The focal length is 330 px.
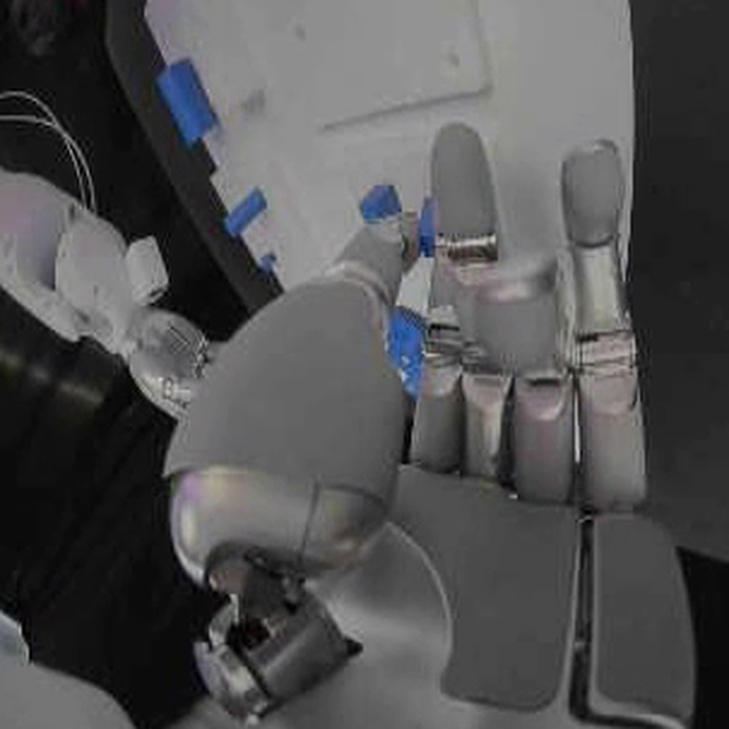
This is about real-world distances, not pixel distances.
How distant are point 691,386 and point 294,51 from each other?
250 millimetres

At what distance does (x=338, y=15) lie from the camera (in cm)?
10.2

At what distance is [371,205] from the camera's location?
5.67 inches

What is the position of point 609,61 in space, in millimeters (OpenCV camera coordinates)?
(76, -73, 62)

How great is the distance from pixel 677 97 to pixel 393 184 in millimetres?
128

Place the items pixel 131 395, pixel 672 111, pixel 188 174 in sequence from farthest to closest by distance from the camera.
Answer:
pixel 131 395 → pixel 188 174 → pixel 672 111

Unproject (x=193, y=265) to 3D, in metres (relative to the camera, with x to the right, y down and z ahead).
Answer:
(-0.722, -0.300, 1.239)

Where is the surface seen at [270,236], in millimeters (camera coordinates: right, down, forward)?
(-94, -97, 302)

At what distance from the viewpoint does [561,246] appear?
0.115 metres

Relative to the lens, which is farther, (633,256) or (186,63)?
(186,63)

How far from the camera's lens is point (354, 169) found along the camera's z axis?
0.545 feet

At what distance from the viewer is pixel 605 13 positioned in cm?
5.4

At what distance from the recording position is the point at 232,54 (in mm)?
161

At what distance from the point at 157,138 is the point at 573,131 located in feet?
2.024

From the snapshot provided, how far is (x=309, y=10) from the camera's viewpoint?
0.109 meters

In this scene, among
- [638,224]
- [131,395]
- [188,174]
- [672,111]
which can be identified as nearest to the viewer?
[672,111]

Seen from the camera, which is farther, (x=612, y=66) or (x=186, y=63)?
(x=186, y=63)

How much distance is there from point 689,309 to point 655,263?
0.025 meters

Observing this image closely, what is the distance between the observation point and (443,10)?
3.04 inches

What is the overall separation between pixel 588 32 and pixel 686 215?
6.6cm

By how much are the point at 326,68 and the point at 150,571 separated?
1300 millimetres

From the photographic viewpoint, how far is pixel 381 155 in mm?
145

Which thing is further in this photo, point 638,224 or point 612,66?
point 638,224
